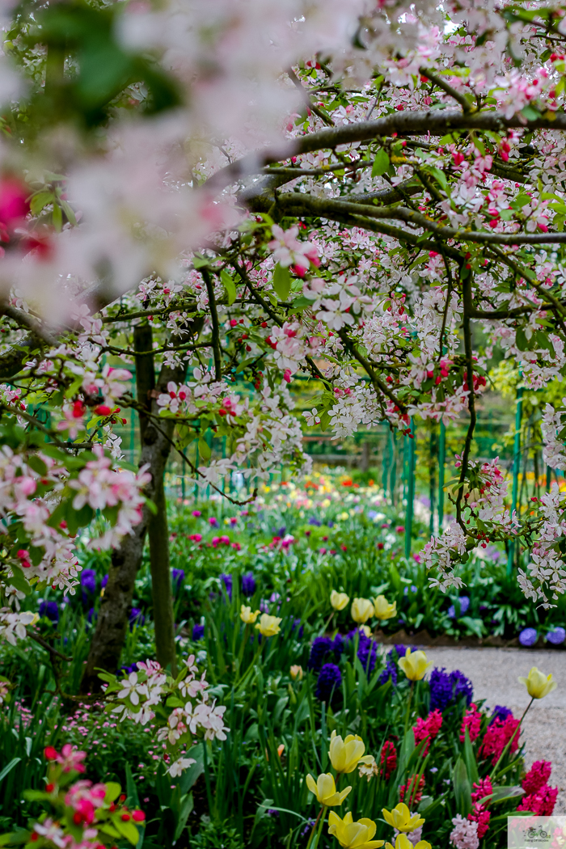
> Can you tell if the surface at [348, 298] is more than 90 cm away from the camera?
yes
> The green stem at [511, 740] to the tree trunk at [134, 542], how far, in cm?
127.4 cm
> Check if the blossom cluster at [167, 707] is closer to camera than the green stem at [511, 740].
yes
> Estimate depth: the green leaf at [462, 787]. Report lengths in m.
1.992 m
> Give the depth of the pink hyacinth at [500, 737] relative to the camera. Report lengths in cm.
219.4 cm
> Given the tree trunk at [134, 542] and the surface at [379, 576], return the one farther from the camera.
the surface at [379, 576]
